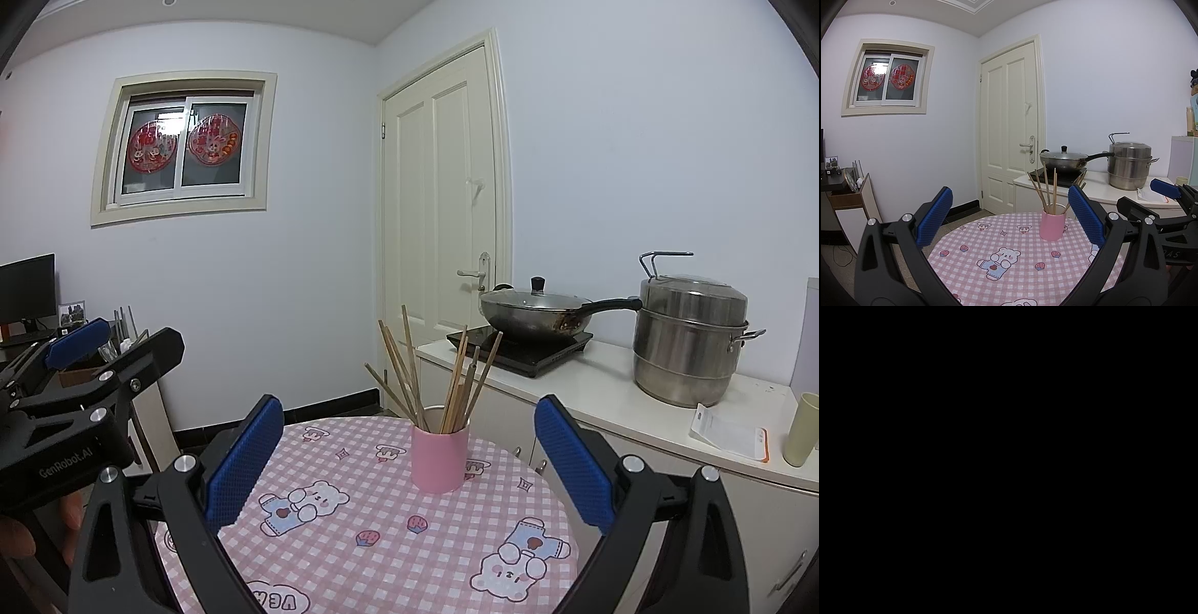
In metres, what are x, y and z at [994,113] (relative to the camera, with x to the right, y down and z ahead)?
(-0.185, -0.361, 1.629)

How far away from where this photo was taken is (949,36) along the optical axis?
1422mm

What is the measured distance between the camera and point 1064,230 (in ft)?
1.44

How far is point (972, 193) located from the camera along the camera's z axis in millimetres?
1881

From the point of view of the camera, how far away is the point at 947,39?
1.41 m

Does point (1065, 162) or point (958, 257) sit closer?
point (958, 257)

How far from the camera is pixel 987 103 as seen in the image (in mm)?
1703

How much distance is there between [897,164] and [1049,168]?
1.42 metres

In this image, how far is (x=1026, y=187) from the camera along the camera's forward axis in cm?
78.4

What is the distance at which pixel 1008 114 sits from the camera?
1494 millimetres

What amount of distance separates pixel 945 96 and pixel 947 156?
0.71m

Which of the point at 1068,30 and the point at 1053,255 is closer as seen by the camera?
the point at 1053,255

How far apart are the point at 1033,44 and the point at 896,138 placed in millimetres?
1689

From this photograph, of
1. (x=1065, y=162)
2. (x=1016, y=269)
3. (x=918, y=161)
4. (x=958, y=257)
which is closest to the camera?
(x=1016, y=269)

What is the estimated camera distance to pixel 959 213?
5.573 ft

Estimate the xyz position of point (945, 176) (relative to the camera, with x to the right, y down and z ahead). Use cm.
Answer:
(-77.9, 36.6, 158.1)

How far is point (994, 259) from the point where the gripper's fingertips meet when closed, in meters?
0.34

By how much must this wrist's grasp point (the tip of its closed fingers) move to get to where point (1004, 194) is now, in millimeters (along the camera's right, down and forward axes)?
(-74, 537, 1484)

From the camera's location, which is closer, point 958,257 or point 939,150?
point 958,257

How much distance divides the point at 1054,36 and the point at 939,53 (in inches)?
52.62

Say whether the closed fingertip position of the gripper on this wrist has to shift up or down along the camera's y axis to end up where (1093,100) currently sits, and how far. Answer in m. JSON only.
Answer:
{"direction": "up", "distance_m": 0.373}

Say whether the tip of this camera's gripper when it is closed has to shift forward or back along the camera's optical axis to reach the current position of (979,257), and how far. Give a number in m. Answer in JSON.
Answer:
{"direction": "forward", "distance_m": 0.187}

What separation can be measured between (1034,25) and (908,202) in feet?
7.76

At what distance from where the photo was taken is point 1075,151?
3.482ft

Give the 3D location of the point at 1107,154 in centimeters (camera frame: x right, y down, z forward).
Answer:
(46.4, 4.3, 59.1)

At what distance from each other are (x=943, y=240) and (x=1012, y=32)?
1974mm

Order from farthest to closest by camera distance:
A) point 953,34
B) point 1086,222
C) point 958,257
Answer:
1. point 953,34
2. point 958,257
3. point 1086,222
